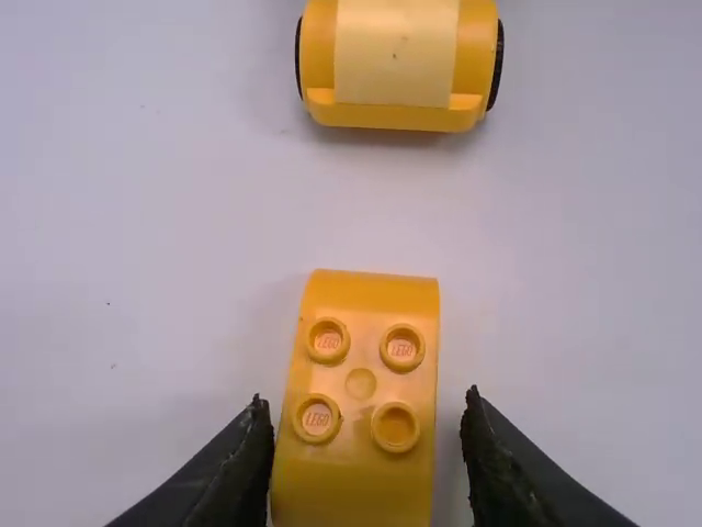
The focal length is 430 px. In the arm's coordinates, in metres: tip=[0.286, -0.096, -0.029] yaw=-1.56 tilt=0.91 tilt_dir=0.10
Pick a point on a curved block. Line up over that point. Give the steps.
Curved block: pixel (360, 384)
Where the gripper would land: (362, 423)
Gap right in the picture ~ 0.001 m
Gap up in the picture ~ 0.006 m
Picture right, in the arm's axes = (cos(yaw), sin(yaw)) = (cos(-1.56), sin(-1.56)) = (0.011, -1.000)
Picture up, in the arm's axes = (-sin(yaw), cos(yaw)) = (1.000, 0.011)
Move = gap right * picture right + gap up * picture up = 0.001 * (0.011, -1.000) + 0.006 * (1.000, 0.011) = (0.006, -0.001) m
Goal = tip + move = (0.286, -0.096) + (0.006, -0.001) = (0.292, -0.097) m
Distance to move = sqrt(0.006**2 + (-0.001)**2) = 0.006 m
Already lined up (within 0.02 m)? 0.006 < 0.02, so yes
